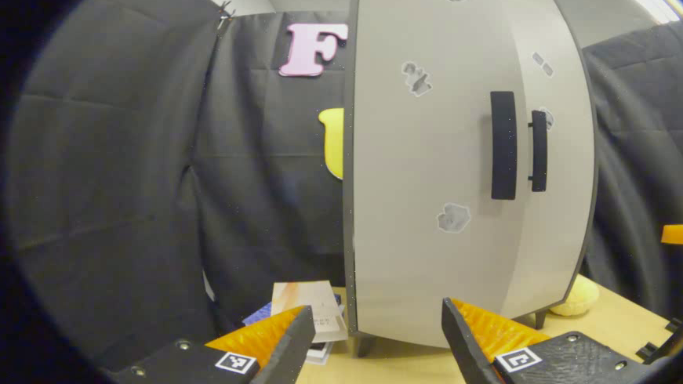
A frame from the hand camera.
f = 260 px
The distance from the camera to the spot at pixel (209,267) comes out to 876mm.
In terms of distance to the camera, between the spot at pixel (572,179) and the spot at pixel (284,361) the larger belongs to the spot at pixel (572,179).
Between the spot at pixel (272,77) and the spot at pixel (524,346), the more distant from the lens is the spot at pixel (272,77).
